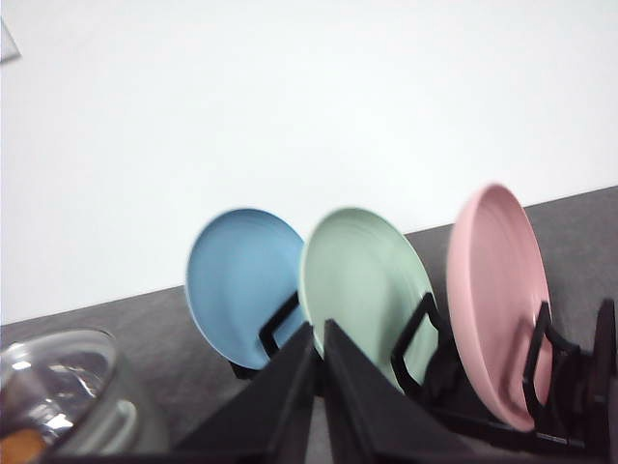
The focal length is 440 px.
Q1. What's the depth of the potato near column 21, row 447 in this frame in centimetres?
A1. 40.2 cm.

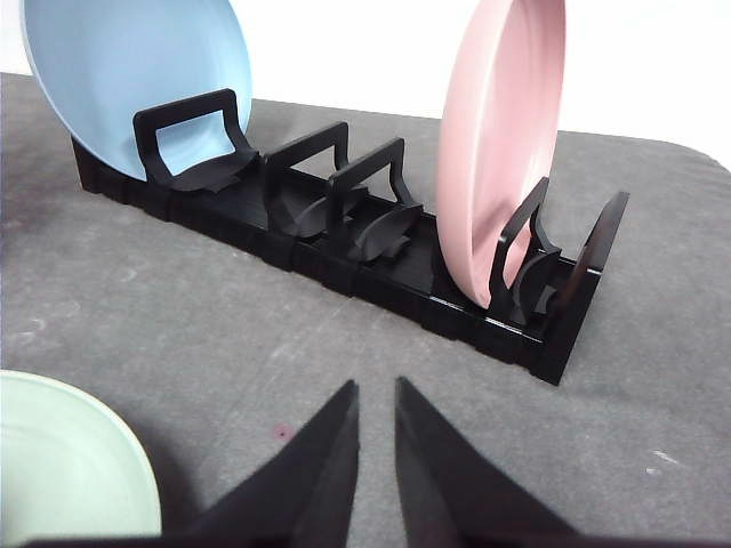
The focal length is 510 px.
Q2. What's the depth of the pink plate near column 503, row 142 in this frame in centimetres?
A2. 36.7 cm.

